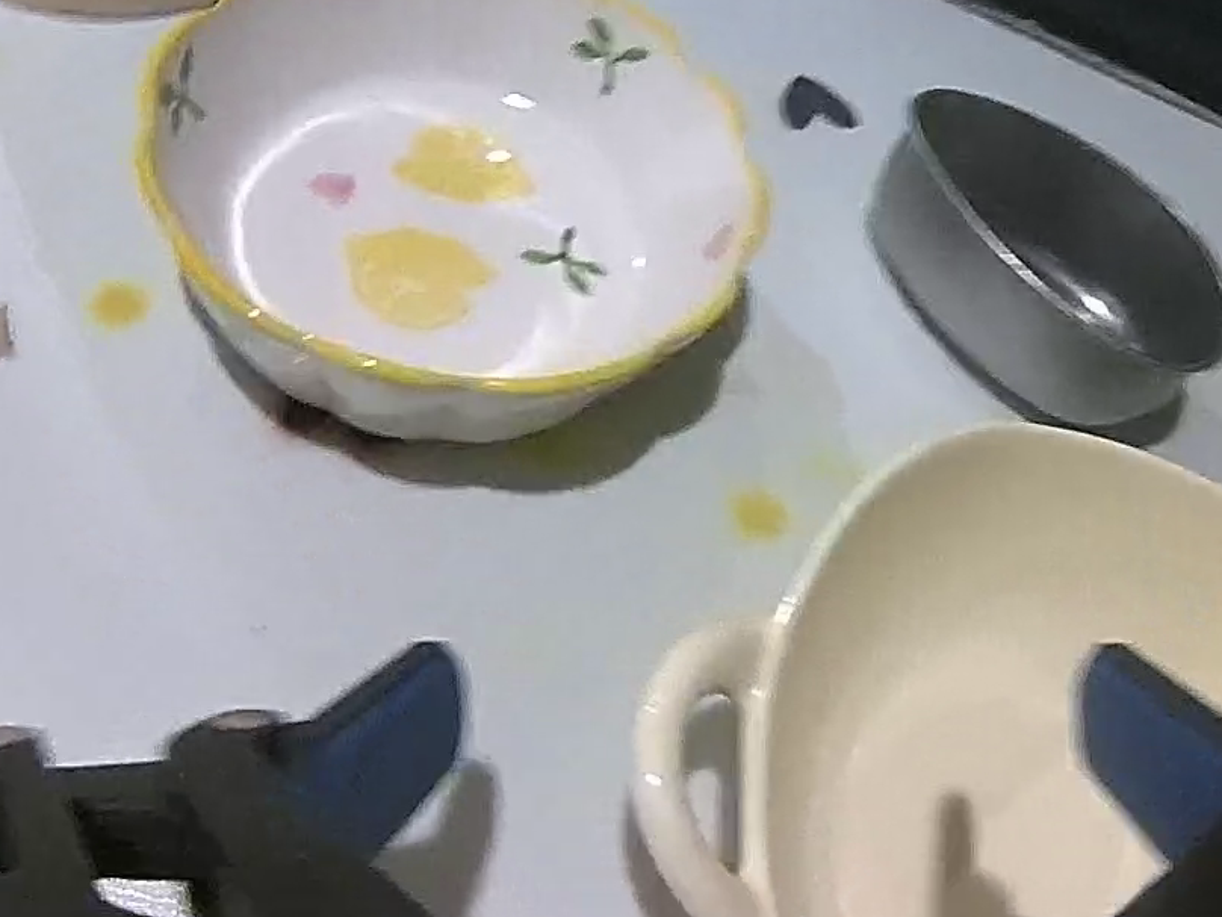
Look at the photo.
check: width of the metal bowl seen at (1074, 348) < 0.06 m? Answer in JSON. Answer: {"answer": false}
Please give distance of the small floral bowl seen at (452, 191) from the cream two-handled bowl seen at (923, 805). [m] Answer in JSON. Answer: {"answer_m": 0.189}
